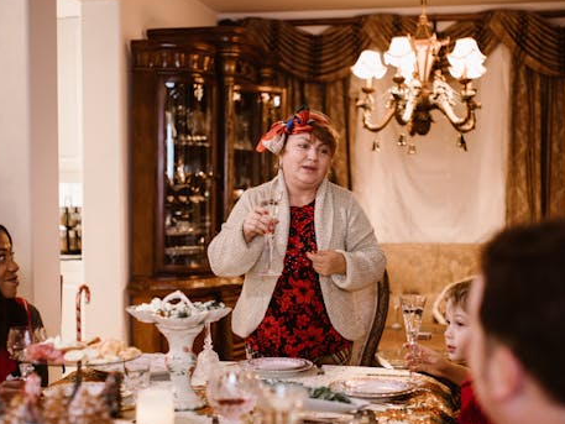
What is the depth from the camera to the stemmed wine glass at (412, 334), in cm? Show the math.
Opposite edges: (412, 292), (412, 370)
Actual size across the line of sight ≈ 23.1 cm
Apparent size = 370 - 292 = 78 px
Focal length ≈ 830 px
Distance from the camera = focal length × actual size / apparent size = 830 × 23.1 / 78 = 245.8 cm
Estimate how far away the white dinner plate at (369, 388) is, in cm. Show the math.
Opposite edges: (334, 388), (415, 388)
Actual size across the line of sight ≈ 22.2 cm
Apparent size = 415 - 334 = 81 px
Distance from the camera = focal length × actual size / apparent size = 830 × 22.2 / 81 = 227.5 cm
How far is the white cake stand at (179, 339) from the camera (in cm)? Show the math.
Opposite edges: (177, 290), (177, 411)
Actual size across the line of sight ≈ 31.1 cm
Apparent size = 411 - 290 = 121 px
Distance from the camera = focal length × actual size / apparent size = 830 × 31.1 / 121 = 213.3 cm
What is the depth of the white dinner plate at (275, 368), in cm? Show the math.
Opposite edges: (245, 366), (316, 367)
Actual size across the line of sight ≈ 21.3 cm
Apparent size = √((316 - 245)² + (367 - 366)²) = 71 px
Distance from the camera = focal length × actual size / apparent size = 830 × 21.3 / 71 = 249.0 cm
